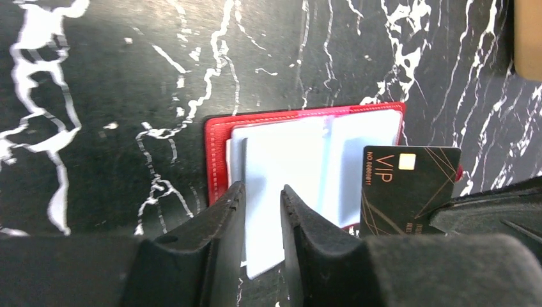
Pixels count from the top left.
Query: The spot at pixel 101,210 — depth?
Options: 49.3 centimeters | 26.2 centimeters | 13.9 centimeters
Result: 13.9 centimeters
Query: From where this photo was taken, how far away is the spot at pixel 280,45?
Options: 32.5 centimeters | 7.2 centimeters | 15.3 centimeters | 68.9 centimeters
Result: 15.3 centimeters
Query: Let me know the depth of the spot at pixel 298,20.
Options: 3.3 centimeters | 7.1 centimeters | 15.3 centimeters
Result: 15.3 centimeters
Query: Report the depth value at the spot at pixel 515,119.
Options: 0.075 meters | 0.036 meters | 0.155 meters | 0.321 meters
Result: 0.321 meters
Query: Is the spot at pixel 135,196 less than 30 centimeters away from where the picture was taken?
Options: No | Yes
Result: Yes
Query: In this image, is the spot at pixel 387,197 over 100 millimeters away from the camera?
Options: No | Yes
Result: Yes
